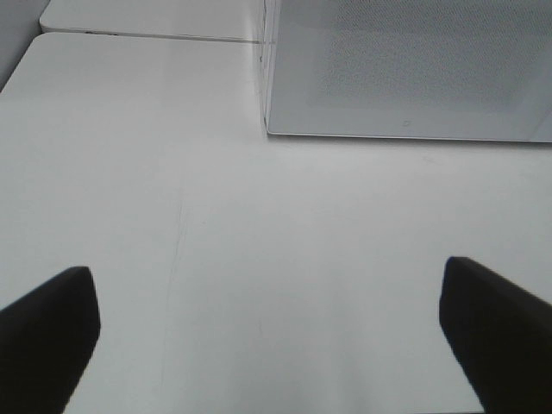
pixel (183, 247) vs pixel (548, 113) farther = Pixel (548, 113)
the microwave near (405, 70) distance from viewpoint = 18.9 inches
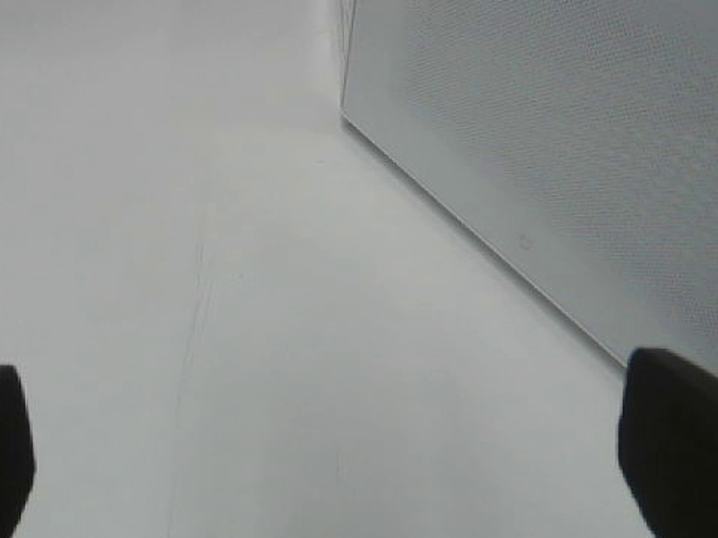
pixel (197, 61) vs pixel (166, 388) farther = Pixel (197, 61)
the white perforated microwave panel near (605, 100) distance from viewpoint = 13.8 inches
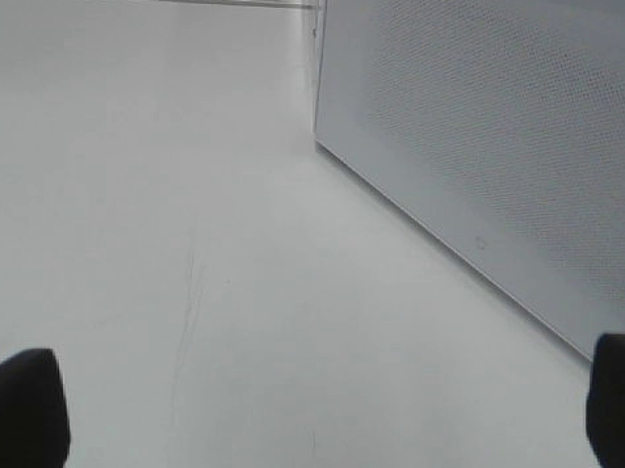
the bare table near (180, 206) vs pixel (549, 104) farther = The bare table near (180, 206)
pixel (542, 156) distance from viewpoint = 14.5 inches
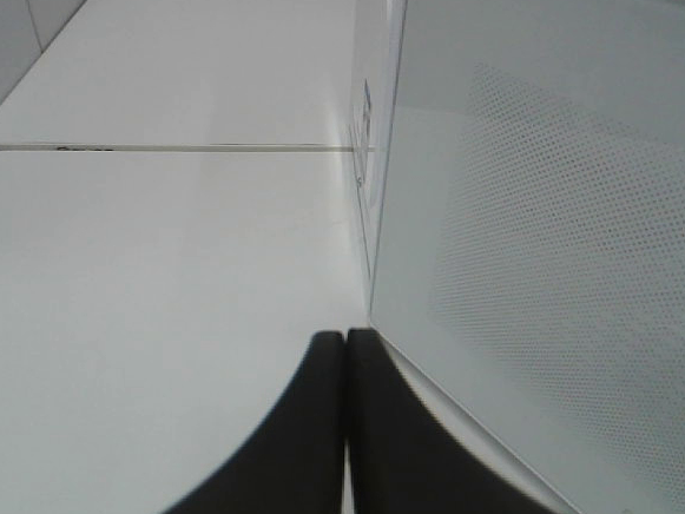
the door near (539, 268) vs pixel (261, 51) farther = Pixel (261, 51)
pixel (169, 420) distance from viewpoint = 13.2 inches
